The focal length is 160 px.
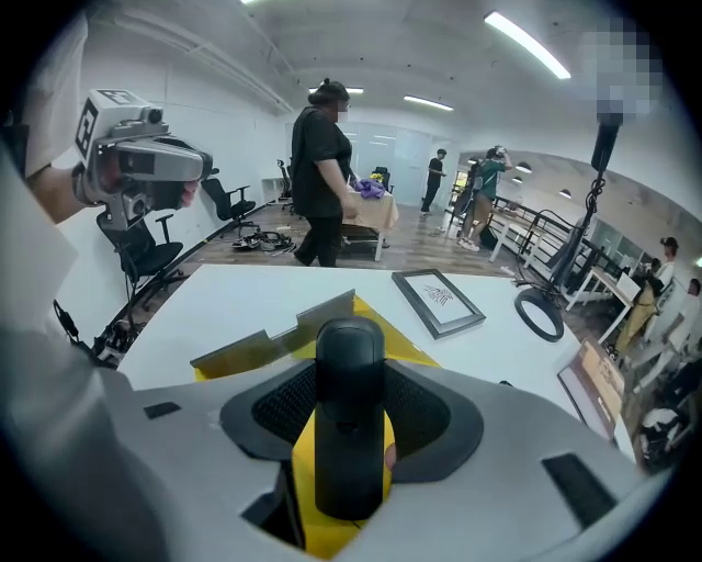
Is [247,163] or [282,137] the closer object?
[247,163]

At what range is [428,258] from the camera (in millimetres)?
2159

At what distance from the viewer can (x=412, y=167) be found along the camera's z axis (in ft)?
14.340

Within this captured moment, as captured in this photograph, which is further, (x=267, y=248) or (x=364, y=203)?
(x=267, y=248)

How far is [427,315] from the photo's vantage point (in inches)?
9.25

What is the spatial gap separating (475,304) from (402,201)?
18.396 ft

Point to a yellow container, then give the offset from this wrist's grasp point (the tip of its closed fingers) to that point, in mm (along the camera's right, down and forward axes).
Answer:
(255, 350), offset (-89, 18, 43)

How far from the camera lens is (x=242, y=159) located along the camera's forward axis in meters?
2.763

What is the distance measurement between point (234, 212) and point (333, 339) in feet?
9.821

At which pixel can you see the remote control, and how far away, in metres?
[349,418], 0.090 metres

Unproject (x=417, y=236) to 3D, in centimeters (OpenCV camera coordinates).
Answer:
(121.8, -79.7, 279.1)

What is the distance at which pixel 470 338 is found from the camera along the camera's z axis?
0.715 feet

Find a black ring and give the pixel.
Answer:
(540, 317)

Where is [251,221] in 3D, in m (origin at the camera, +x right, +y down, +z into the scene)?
(-1.898, -1.169, 2.866)

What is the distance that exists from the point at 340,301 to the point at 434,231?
3588 millimetres

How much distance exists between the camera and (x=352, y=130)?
3.832m

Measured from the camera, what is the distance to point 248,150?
9.332ft

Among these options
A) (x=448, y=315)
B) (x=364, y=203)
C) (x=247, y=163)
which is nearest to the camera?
(x=448, y=315)

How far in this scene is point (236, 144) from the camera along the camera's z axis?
242.7cm

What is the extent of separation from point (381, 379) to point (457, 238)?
3595mm
